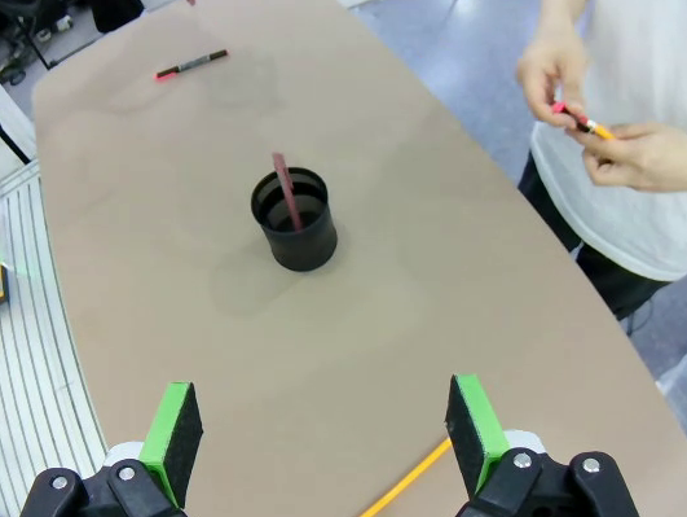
Euclidean the spot at (369,287)–the pencil @ (400,486): 226 mm.
closer to viewer the pencil @ (400,486) vs the spot at (369,287): The pencil @ (400,486).
depth excess of the spot at (377,31) over the spot at (360,281): 1552 mm.
3D distance between the spot at (377,31) and the spot at (205,344): 2002 mm.
estimated 3D distance, the spot at (80,77) to the spot at (360,281): 683 mm.
the spot at (338,73)–the spot at (117,321) distance: 485 mm.
depth difference (the spot at (338,73) farther than the spot at (205,344)): 162 mm.
